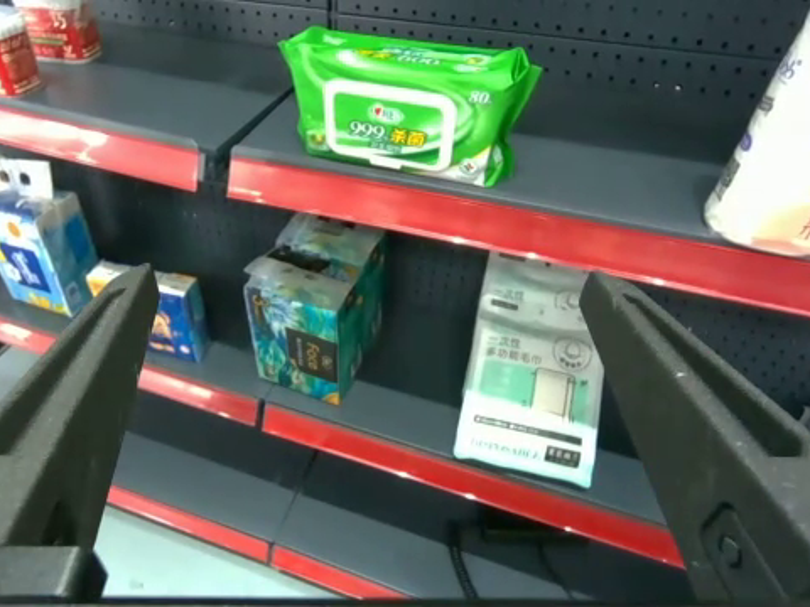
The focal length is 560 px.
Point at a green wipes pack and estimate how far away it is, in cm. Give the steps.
Pixel: (409, 107)
Edges: (295, 96), (517, 119)
Size in pixels = sqrt((517 - 295)^2 + (119 - 96)^2) = 223 px
Actual size: about 18.9 cm
Distance = focal length * actual size / size in pixels = 560 * 18.9 / 223 = 47.5 cm
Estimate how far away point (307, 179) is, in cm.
51.7
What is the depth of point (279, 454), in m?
1.110
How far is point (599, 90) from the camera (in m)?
0.649
